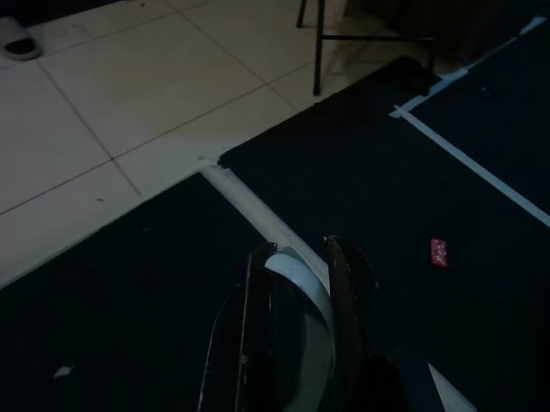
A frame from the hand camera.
* **range to the spot at pixel (469, 139) (inches):** 41.8
* **the small red crinkled wrapper near (438, 251) camera distance (inches):** 32.9
* **viewer distance to the slipper near (17, 39) (inches):** 43.9
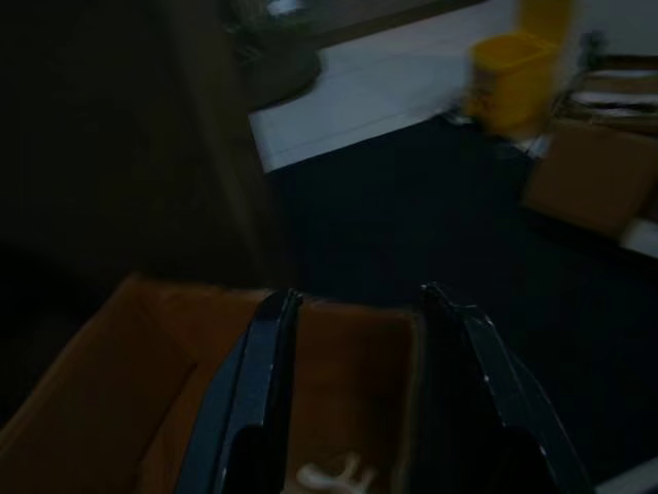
* **range to the spot at pixel (465, 321) (inches):** 3.3
* **the spot at pixel (508, 419) camera distance (inches):** 2.6
* **viewer distance to the spot at pixel (620, 157) (inches):** 37.2
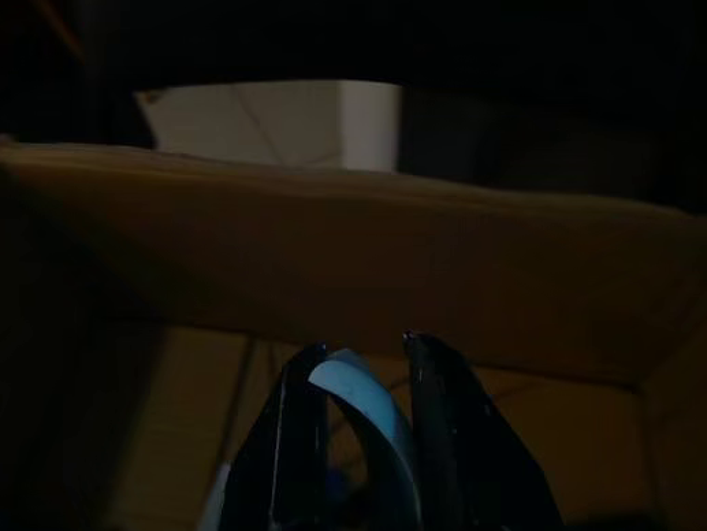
* **range to the pale curved strip near (360, 392) (inches):** 3.4
* **the spot at pixel (330, 379) camera distance (inches):** 3.4
* **viewer distance to the spot at pixel (415, 493) (inches):** 3.1
